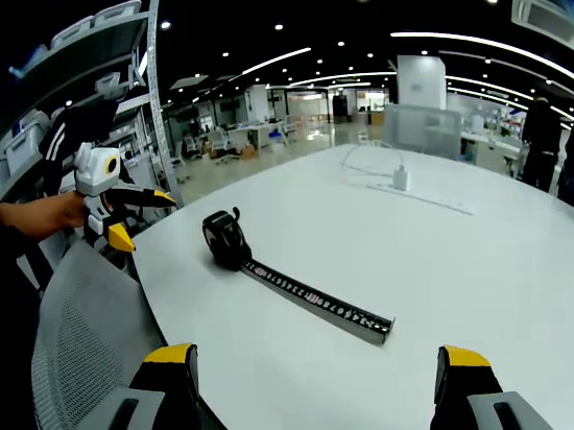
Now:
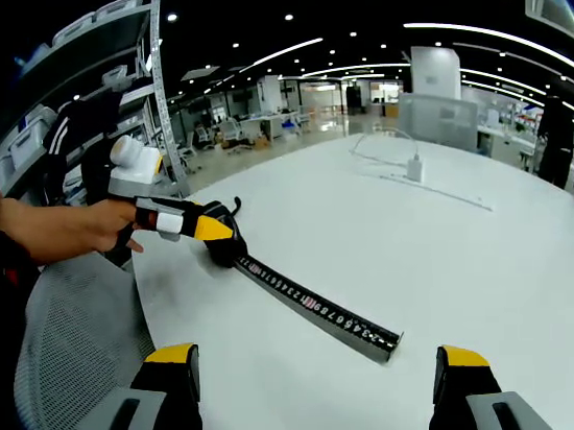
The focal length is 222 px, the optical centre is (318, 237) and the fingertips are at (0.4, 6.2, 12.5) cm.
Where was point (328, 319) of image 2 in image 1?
[330, 311]
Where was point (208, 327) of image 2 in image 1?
[213, 326]
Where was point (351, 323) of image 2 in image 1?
[350, 313]
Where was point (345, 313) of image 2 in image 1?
[345, 305]
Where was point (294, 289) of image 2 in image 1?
[298, 288]
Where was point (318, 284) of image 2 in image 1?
[319, 283]
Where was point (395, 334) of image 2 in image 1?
[388, 320]
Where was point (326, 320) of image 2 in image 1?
[328, 312]
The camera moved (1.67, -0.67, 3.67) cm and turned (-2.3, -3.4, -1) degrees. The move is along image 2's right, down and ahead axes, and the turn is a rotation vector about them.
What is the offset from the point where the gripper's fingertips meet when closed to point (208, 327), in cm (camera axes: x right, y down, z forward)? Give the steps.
Same point in image 1: (213, 326)
Lens distortion: too large to triangulate
Depth ≈ 22.2 cm
Right of the camera ≈ -13.0 cm
Down from the camera ≈ 10.5 cm
From the fingertips = (right, down, depth) - fingertips = (-13.0, 10.5, 22.2) - (0.4, 6.2, 12.5) = (-13.4, 4.3, 9.7) cm
Between the fingers? no
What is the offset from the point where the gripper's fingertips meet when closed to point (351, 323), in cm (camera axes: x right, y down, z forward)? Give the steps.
Same point in image 1: (350, 313)
Lens distortion: too large to triangulate
Depth ≈ 20.4 cm
Right of the camera ≈ 3.2 cm
Down from the camera ≈ 8.3 cm
From the fingertips = (right, down, depth) - fingertips = (3.2, 8.3, 20.4) - (0.4, 6.2, 12.5) = (2.8, 2.1, 7.9) cm
Between the fingers? no
